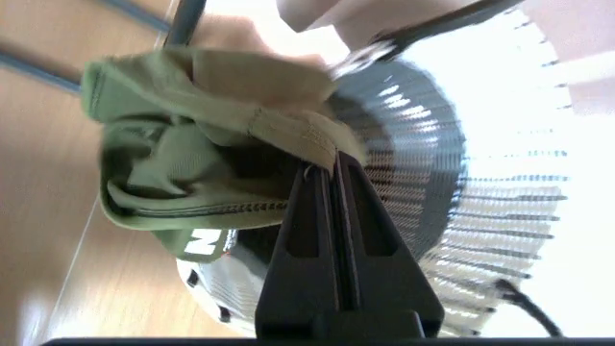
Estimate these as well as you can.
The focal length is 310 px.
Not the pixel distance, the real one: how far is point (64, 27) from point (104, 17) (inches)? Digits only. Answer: 2.3
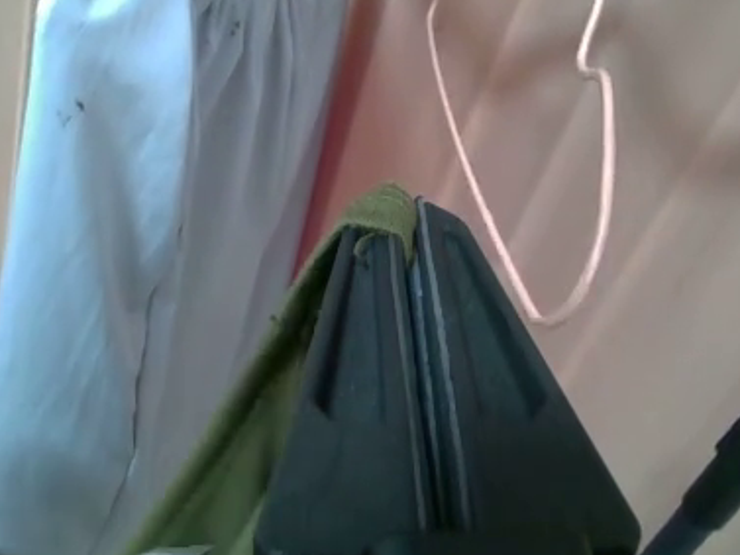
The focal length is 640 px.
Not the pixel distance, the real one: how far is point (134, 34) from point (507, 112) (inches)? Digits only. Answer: 12.3
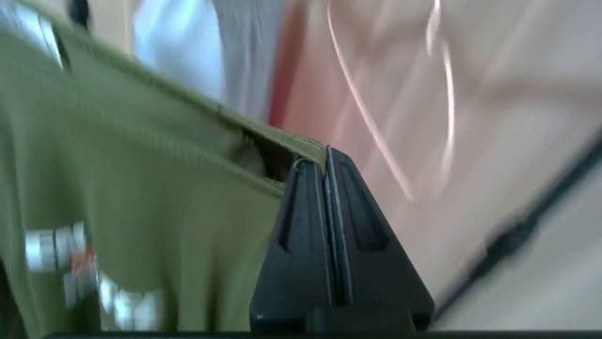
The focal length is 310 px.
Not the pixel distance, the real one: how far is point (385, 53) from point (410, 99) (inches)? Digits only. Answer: 3.3
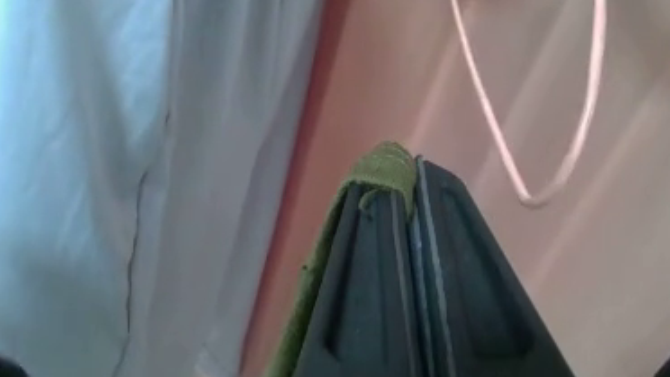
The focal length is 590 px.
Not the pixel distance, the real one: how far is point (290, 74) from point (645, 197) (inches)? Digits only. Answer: 14.1
